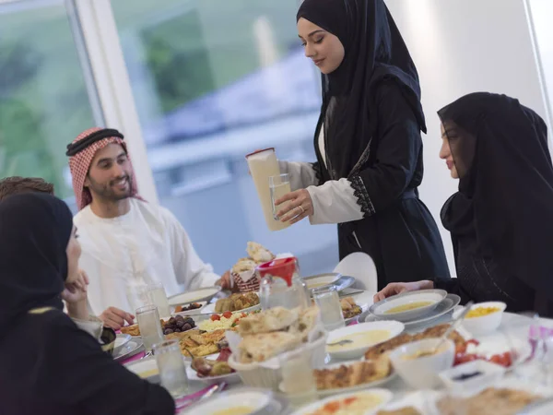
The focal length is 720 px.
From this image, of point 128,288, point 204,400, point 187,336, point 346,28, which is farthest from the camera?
point 128,288

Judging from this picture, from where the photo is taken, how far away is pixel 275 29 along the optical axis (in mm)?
5871

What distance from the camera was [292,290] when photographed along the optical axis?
74.5 inches

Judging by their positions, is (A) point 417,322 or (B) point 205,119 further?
(B) point 205,119

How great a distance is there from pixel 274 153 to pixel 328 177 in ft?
1.49

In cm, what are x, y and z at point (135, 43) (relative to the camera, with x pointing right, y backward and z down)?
(-109, -559, -127)

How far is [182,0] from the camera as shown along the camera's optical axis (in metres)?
5.63

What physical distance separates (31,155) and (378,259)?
3309 millimetres

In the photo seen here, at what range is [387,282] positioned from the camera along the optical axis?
120 inches

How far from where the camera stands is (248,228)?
592 centimetres

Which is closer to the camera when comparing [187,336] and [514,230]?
[514,230]

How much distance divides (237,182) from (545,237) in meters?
4.08

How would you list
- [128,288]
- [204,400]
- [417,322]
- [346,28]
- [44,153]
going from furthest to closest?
[44,153]
[128,288]
[346,28]
[417,322]
[204,400]

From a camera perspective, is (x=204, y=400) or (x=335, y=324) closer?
(x=204, y=400)

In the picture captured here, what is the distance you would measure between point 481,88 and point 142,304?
246cm

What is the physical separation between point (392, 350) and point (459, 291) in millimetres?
782

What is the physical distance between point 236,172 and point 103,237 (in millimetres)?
2027

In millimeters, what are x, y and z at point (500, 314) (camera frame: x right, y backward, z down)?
(532, -1720, 256)

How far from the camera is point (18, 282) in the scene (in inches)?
64.9

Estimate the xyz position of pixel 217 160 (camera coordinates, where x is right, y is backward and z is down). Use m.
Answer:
(-0.48, -5.88, -0.39)

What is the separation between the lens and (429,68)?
4.92 meters

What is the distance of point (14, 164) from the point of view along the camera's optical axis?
212 inches

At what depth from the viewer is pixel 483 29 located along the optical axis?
443 centimetres
